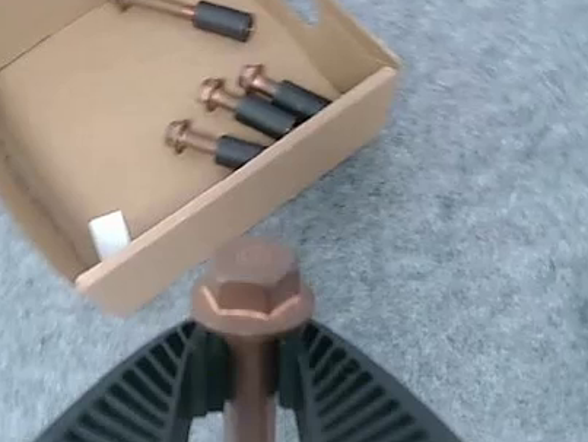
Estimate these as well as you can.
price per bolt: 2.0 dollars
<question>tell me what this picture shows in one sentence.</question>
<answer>a black gripper holds a copper-coloured hex bolt over a grey carpet, next to an open cardboard box with more bolts with black sleeves and a small white item inside.</answer>
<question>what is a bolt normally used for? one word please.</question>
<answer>fastening</answer>
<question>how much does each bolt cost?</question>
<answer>2.0 dollars</answer>
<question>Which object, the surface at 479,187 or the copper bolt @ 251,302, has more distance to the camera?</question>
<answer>The surface at 479,187.</answer>
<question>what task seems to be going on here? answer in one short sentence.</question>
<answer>a gripper is moving a copper-coloured bolt near a cardboard box that holds more of them.</answer>
